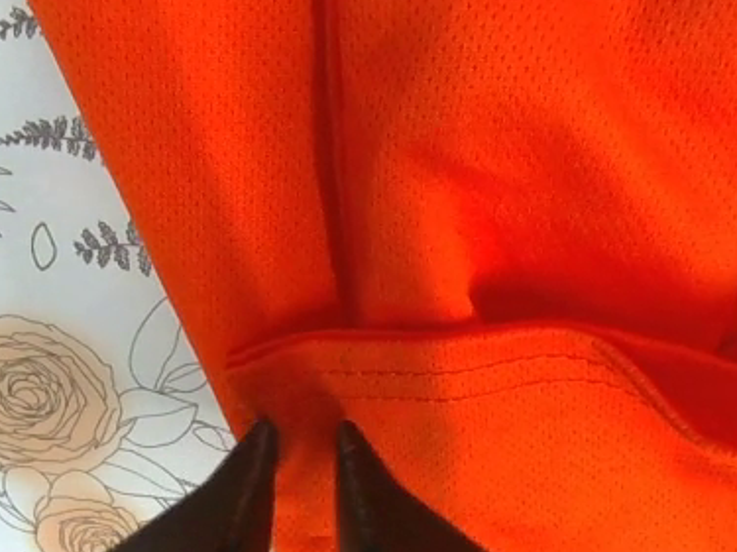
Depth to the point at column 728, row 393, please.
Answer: 4.6 inches
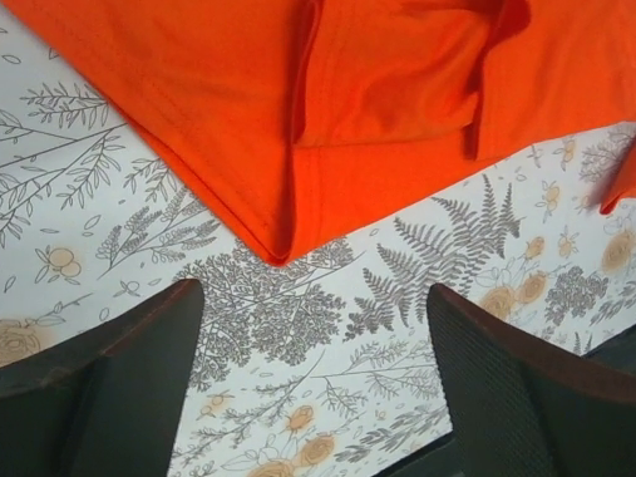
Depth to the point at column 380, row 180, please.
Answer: 11.1 inches
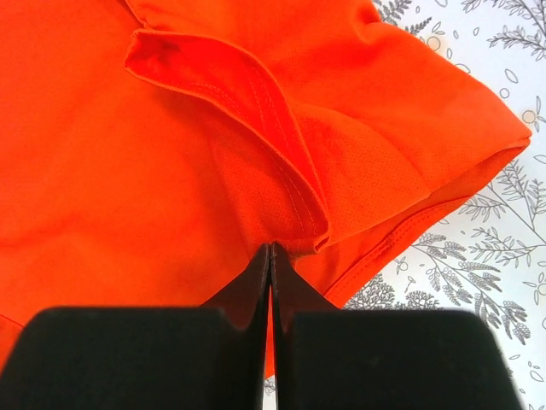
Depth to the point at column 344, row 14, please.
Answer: 7.4 inches
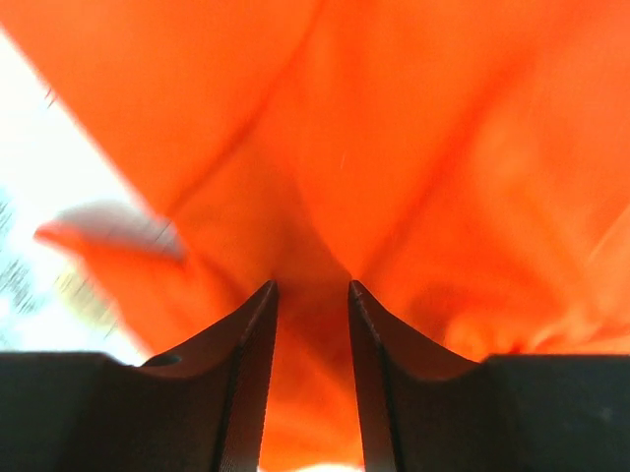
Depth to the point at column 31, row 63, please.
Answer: 4.9 inches
